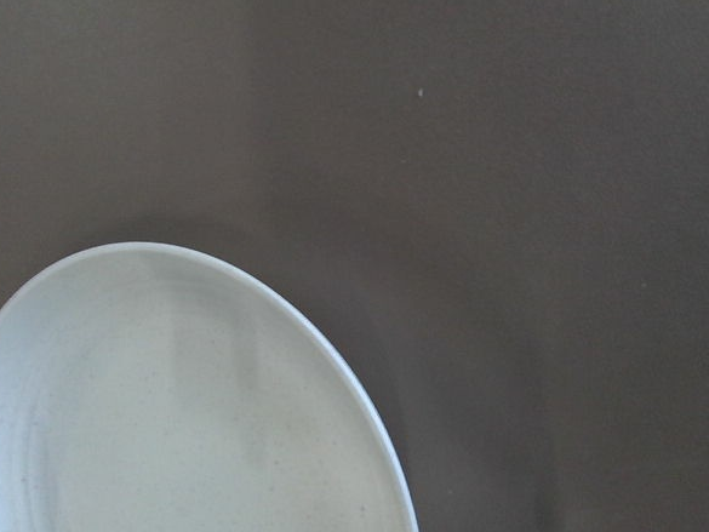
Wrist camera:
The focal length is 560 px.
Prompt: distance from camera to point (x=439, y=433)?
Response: 17.9 centimeters

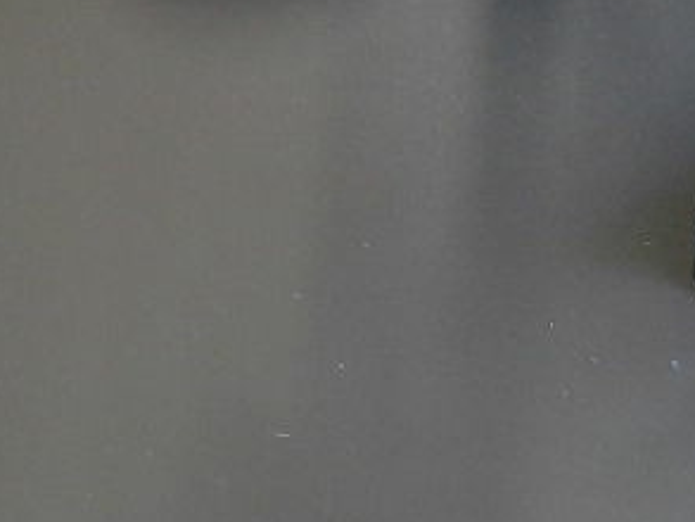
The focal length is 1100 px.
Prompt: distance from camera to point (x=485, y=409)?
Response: 37.1 centimeters

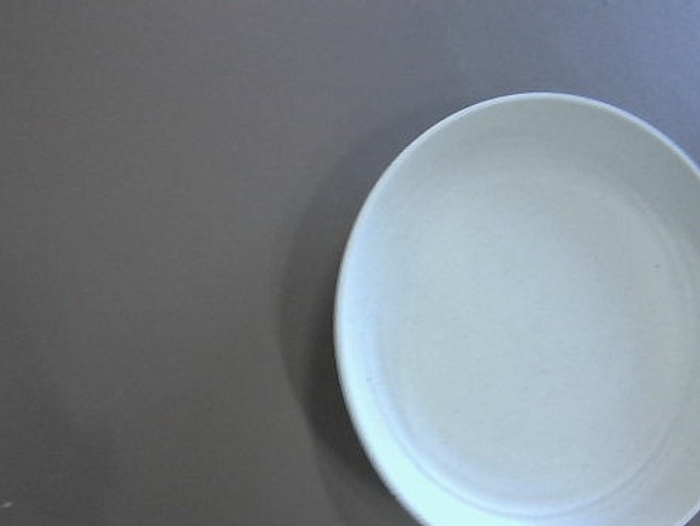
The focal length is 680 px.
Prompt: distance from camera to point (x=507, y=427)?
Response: 29.9 centimeters

